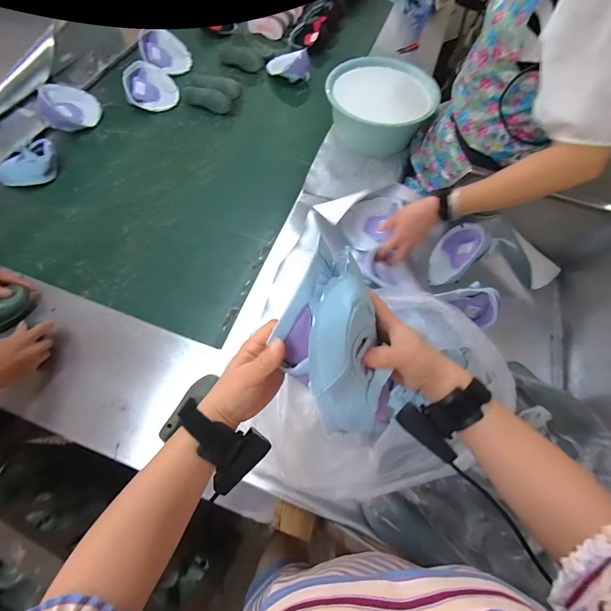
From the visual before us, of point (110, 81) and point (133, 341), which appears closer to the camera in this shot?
point (133, 341)

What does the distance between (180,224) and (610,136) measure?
0.854 meters

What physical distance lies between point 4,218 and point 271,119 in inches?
30.72

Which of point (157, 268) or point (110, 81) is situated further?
point (110, 81)

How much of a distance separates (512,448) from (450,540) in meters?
0.247

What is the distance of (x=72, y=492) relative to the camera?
65.5 cm

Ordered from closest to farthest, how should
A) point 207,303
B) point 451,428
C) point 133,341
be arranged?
point 451,428 < point 133,341 < point 207,303

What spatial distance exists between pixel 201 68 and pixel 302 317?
1191 millimetres

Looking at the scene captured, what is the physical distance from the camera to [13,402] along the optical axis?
22.45 inches

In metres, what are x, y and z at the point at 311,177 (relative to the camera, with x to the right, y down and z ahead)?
(0.016, -0.354, 0.869)

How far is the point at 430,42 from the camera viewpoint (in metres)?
1.306

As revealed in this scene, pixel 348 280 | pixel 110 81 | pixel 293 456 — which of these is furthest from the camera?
pixel 110 81

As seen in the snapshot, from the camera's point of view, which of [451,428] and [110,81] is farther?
[110,81]

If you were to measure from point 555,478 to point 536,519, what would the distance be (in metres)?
0.044

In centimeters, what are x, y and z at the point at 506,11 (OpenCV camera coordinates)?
(34.1, -49.9, 53.3)

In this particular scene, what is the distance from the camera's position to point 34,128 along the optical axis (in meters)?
0.889

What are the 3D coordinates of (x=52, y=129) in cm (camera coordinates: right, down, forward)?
(-72.1, -50.3, 89.6)

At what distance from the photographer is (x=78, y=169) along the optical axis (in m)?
0.858

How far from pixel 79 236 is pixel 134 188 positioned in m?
0.190

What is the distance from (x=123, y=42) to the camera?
1.118 meters

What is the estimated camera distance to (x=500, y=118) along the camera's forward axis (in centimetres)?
63.6

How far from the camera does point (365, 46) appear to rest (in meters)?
1.478

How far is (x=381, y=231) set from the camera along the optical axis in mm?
763
